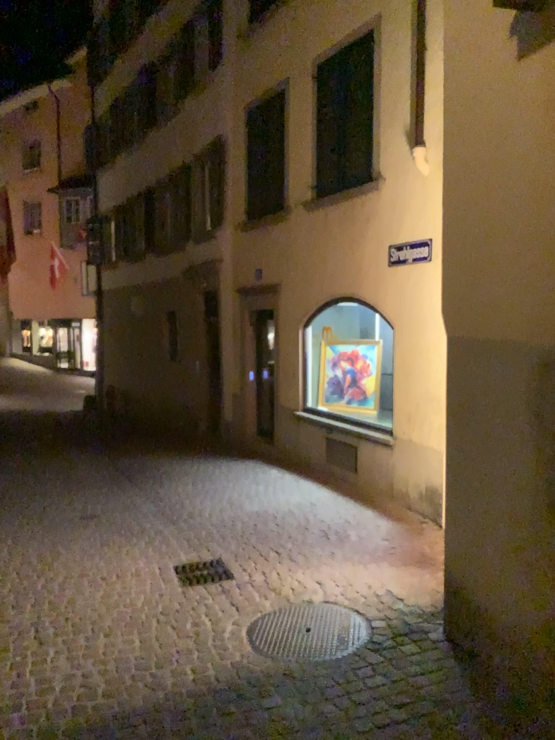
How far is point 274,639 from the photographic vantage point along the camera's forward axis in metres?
3.53

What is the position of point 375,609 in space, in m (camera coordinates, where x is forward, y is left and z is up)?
(3.86, -0.62, -1.55)

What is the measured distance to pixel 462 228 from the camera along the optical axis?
3240 millimetres

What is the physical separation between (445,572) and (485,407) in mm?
1023

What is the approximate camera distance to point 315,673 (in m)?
3.15

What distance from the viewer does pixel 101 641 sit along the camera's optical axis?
3.51 m

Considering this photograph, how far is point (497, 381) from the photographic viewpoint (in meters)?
3.01

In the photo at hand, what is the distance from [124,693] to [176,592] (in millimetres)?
1242

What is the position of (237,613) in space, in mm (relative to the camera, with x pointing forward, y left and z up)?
(3893, 247, -1580)

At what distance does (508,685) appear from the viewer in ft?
9.45

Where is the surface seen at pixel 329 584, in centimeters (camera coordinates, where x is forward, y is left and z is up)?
(431, -37, -155)

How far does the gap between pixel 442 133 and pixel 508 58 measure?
55 centimetres

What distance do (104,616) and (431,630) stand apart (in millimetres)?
1981

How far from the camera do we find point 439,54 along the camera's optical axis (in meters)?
3.39

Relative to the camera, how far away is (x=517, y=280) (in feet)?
9.28

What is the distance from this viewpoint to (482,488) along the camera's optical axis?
10.3ft
